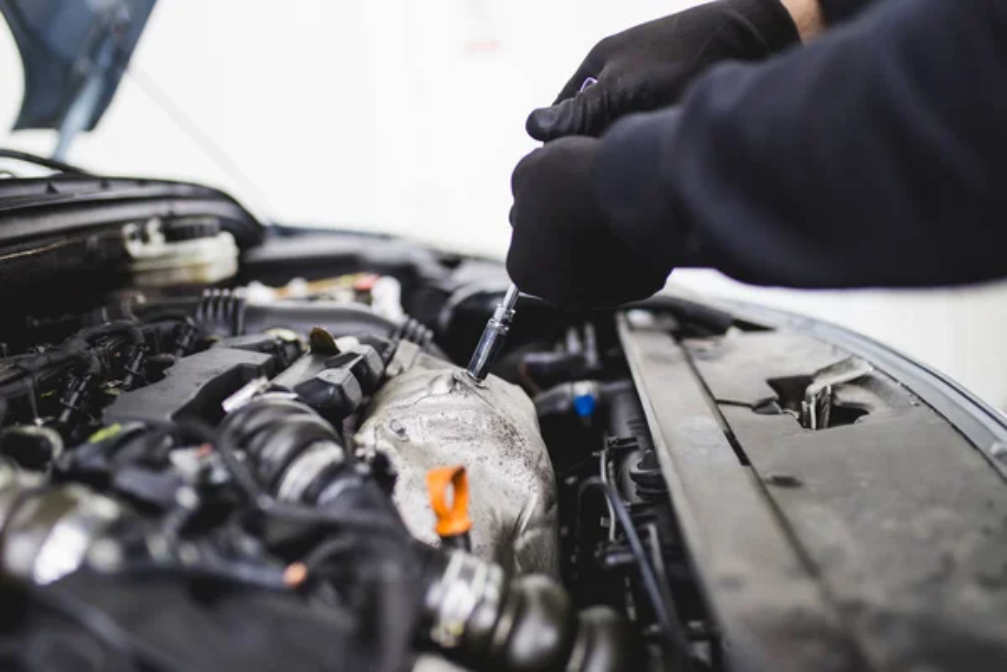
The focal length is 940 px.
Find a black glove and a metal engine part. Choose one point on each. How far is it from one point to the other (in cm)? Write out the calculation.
Black glove: pixel (571, 234), depth: about 60.4 cm
Metal engine part: pixel (475, 442), depth: about 65.1 cm
Gap in the image plane: about 15.3 cm
Depth gap = 65.1 - 60.4 = 4.7 cm
Straight-line distance = sqrt(gap in the image plane^2 + depth gap^2) = sqrt(15.3^2 + 4.7^2) = 16.0 cm
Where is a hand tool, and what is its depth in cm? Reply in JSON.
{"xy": [499, 323], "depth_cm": 70.9}
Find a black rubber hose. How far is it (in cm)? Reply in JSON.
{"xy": [646, 575], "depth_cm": 51.9}
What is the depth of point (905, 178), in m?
0.436
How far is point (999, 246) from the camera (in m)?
0.433
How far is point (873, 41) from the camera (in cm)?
44.6
